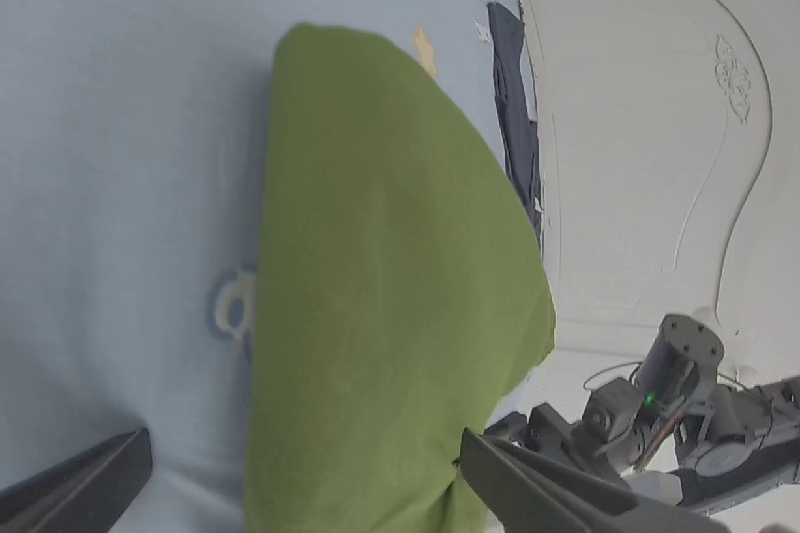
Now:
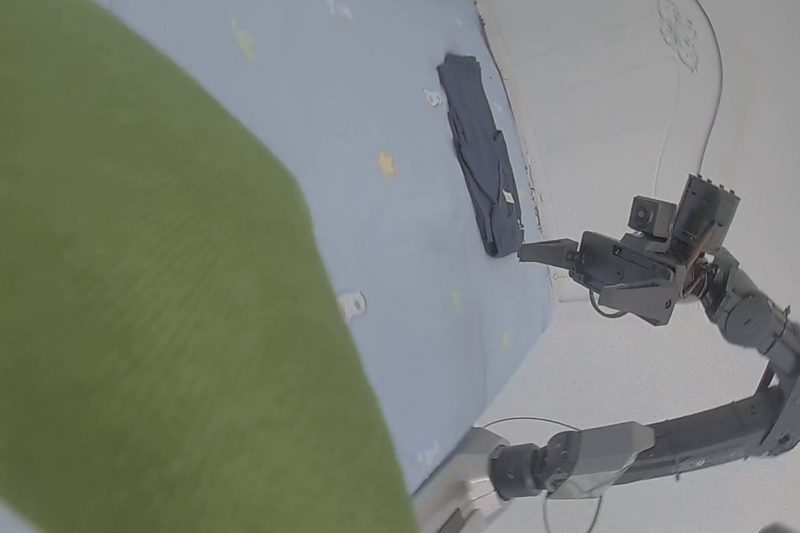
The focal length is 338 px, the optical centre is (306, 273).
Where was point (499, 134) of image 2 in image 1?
[532, 125]
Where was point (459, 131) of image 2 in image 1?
[502, 91]
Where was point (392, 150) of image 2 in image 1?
[433, 40]
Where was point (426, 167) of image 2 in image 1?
[470, 103]
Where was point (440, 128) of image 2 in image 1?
[485, 71]
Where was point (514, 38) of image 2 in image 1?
[553, 39]
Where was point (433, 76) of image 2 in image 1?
[483, 12]
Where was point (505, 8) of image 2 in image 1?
[549, 7]
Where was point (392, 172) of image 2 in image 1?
[431, 71]
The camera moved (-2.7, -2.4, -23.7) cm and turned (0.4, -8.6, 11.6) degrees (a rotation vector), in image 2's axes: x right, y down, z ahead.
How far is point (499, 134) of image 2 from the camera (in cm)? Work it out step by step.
Same point in image 1: (532, 125)
Lens distortion: too large to triangulate
Estimated depth ≈ 69.2 cm
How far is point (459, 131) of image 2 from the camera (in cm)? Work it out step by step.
Same point in image 1: (502, 91)
Lens distortion: too large to triangulate
Estimated depth ≈ 57.8 cm
